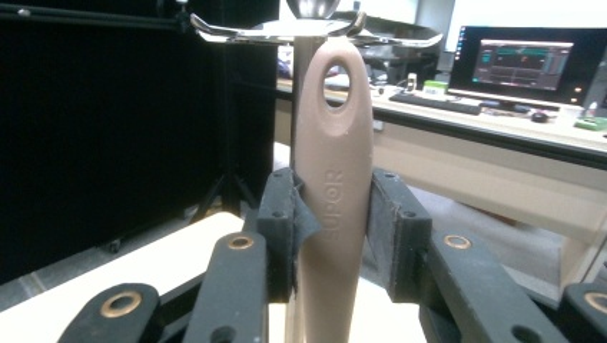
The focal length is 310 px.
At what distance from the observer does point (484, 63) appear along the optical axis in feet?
5.03

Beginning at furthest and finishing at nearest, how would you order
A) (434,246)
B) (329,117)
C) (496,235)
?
(496,235)
(329,117)
(434,246)

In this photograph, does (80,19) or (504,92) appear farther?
(504,92)

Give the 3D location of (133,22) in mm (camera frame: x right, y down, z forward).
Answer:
(-625, -552, 1141)

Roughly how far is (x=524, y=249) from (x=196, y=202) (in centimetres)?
177.2

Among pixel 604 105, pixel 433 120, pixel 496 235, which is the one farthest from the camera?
pixel 496 235

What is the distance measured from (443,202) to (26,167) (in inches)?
85.47

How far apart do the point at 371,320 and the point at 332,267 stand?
1.384 feet

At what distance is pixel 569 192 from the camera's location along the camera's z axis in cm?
120.1

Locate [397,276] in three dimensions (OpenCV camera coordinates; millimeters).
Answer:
(24, 26, 78)

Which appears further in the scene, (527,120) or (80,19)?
(527,120)

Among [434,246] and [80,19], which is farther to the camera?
[80,19]

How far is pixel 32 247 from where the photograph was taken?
44.41 inches

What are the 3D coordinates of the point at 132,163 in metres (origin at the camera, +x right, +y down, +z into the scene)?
(-0.726, -0.033, 1.319)

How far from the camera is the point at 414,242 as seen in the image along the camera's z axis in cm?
7.5

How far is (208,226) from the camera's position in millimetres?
674

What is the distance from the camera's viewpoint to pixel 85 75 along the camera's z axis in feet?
3.60

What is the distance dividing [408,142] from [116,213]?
1388 mm

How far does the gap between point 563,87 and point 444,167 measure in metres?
0.60

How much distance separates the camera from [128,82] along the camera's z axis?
1209mm

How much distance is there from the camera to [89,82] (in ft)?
3.65

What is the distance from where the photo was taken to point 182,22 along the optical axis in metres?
1.24

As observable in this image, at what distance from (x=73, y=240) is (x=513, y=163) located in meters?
1.82
